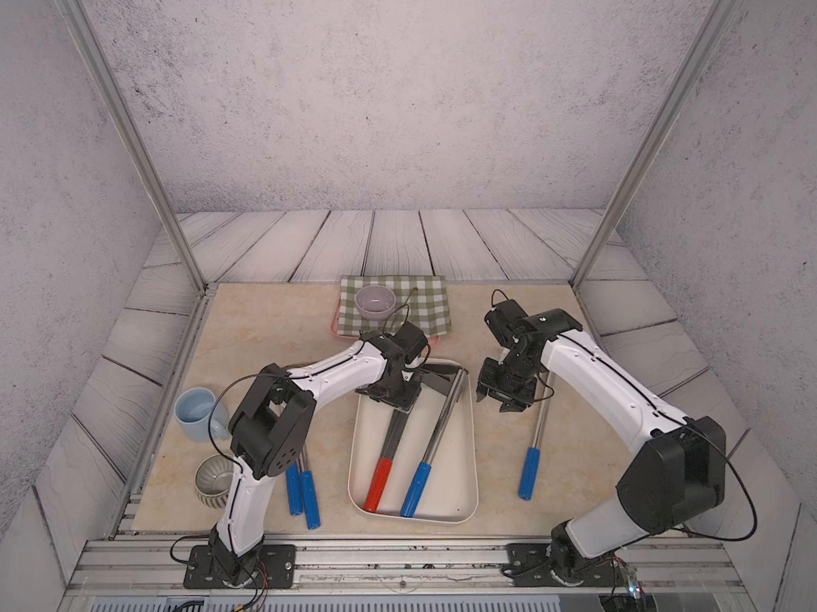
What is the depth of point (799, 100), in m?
0.620
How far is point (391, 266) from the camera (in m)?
1.233
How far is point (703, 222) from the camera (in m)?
0.805
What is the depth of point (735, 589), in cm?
72.9
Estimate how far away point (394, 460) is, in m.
0.854
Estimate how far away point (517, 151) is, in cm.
95.6
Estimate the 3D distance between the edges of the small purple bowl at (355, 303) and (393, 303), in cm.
11.0
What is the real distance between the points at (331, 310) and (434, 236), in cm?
37.0
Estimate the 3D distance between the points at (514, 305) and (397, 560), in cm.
53.0
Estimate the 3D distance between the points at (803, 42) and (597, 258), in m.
0.613
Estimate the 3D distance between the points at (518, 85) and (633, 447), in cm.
74.9
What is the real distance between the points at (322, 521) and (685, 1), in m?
1.214
